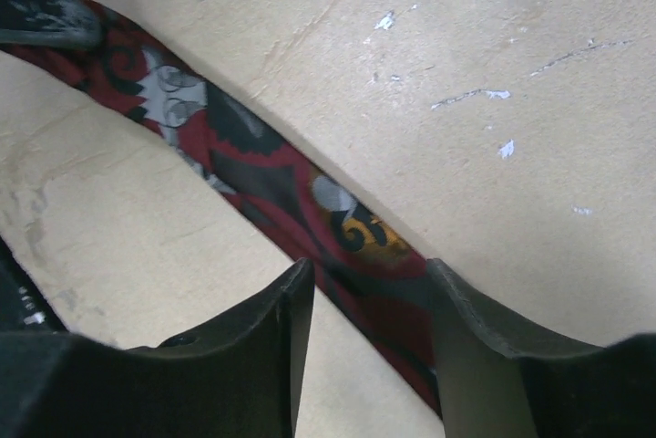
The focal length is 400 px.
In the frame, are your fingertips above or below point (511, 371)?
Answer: Above.
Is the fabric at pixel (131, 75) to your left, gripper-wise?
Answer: Yes.
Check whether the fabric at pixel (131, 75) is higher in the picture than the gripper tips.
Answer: Yes.
